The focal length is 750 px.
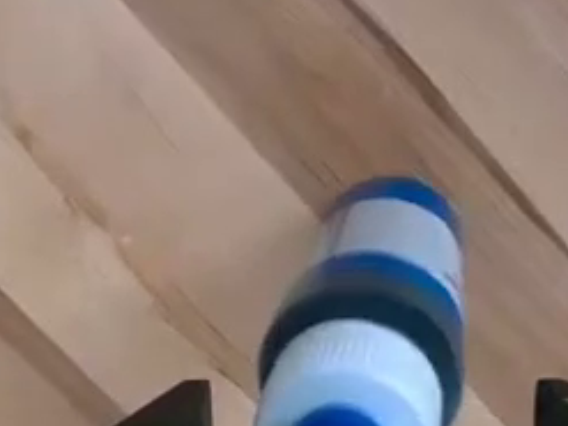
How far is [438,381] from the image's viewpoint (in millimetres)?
115

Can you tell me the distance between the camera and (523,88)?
0.18 m

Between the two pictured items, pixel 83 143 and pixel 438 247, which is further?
pixel 83 143

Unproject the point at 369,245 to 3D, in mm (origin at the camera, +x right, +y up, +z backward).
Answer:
(17, -7, -145)

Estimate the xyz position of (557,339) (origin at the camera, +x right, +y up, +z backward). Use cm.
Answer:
(7.6, -3.5, -20.0)

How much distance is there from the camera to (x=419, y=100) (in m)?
0.19

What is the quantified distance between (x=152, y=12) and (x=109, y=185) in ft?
0.17

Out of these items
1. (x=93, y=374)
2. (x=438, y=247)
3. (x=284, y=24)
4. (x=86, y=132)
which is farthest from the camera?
(x=93, y=374)

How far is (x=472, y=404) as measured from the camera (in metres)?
0.21

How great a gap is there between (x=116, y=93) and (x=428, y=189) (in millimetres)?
87

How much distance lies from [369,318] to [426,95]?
0.09 meters

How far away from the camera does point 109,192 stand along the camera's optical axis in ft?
0.71

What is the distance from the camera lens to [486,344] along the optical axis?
20.5cm

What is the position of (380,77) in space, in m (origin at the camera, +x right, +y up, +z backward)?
(0.024, 0.034, -0.190)

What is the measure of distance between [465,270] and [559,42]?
6.2cm

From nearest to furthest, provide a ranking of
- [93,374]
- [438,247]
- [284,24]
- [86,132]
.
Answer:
[438,247], [284,24], [86,132], [93,374]

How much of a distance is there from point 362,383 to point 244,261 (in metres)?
0.11

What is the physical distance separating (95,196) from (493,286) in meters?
0.12

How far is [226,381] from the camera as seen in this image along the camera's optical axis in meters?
0.23

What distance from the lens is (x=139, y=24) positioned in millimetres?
195

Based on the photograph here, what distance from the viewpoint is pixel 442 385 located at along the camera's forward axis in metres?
0.12

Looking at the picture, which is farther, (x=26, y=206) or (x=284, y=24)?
(x=26, y=206)

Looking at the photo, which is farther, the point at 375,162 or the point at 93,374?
the point at 93,374
